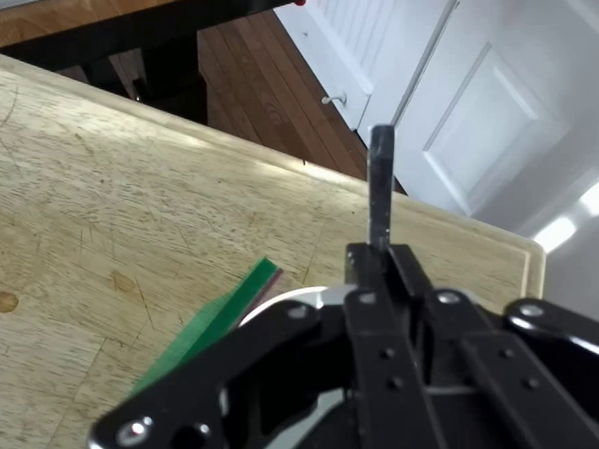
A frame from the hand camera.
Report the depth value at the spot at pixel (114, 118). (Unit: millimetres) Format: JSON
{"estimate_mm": 362}

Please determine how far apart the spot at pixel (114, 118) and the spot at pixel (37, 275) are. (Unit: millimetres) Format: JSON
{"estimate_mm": 127}

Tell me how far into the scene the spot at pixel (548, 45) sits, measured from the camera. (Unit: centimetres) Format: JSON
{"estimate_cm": 92.0}

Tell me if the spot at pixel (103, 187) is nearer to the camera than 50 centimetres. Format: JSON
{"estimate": true}

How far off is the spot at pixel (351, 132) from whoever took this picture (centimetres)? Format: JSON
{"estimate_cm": 158.8}

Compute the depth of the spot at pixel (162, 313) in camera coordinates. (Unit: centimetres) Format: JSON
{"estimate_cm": 30.2}

